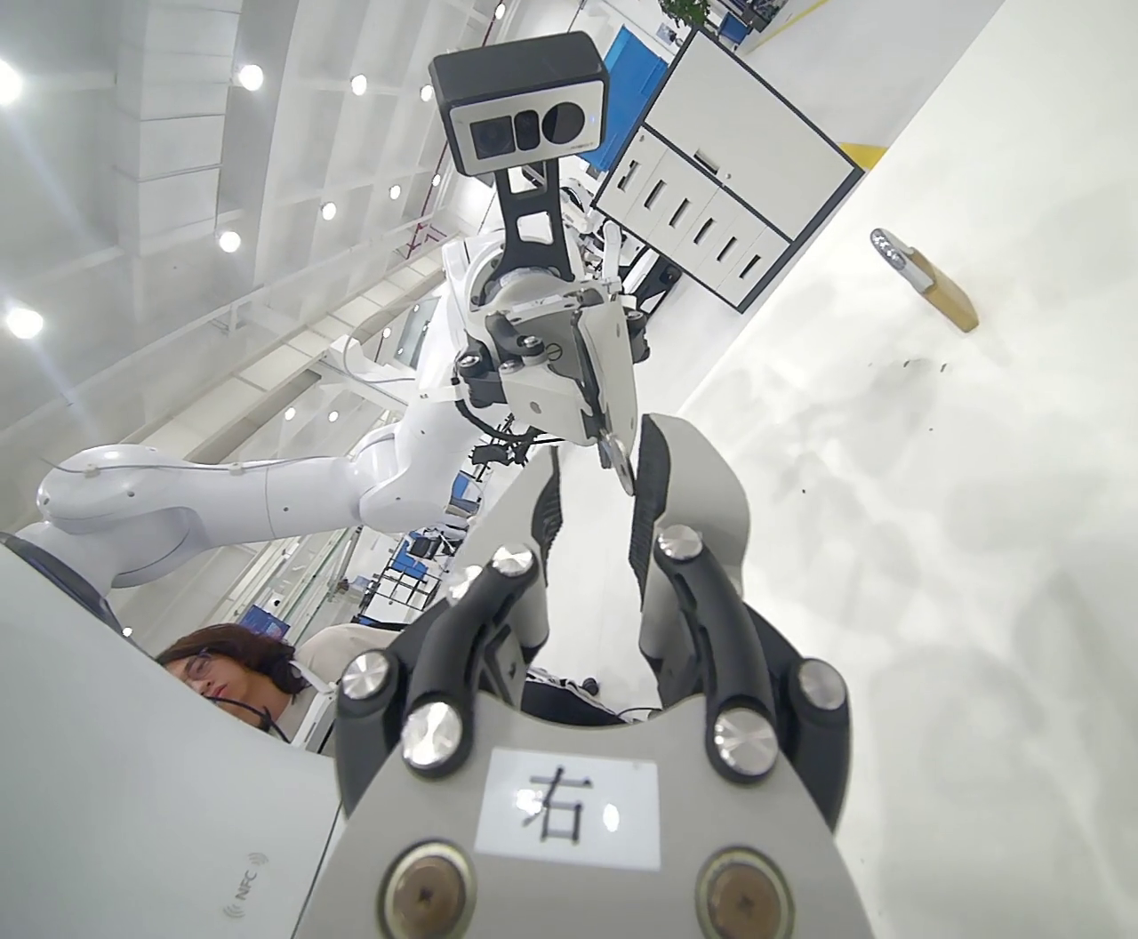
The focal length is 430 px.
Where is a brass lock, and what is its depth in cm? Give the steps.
Location: (928, 283)
Edge pixels: (872, 230), (977, 325)
Apparent size = √((977 - 872)² + (325 - 230)²) = 142 px
True size ≈ 6.9 cm
Depth = focal length × true size / apparent size = 430 × 6.9 / 142 = 20.9 cm
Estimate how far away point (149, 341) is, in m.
3.27
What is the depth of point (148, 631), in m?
3.70
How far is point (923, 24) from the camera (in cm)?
164.9
